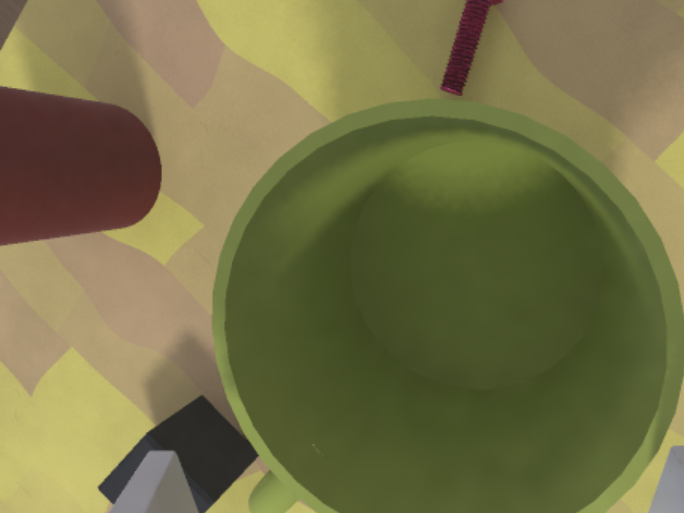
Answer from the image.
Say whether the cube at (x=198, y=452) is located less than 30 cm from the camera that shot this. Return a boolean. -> True
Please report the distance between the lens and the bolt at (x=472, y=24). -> About 0.152 m.
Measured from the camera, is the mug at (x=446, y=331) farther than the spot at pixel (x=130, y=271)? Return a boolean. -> False
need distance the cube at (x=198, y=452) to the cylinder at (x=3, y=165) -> About 0.112 m.
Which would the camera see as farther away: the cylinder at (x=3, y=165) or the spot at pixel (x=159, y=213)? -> The spot at pixel (x=159, y=213).
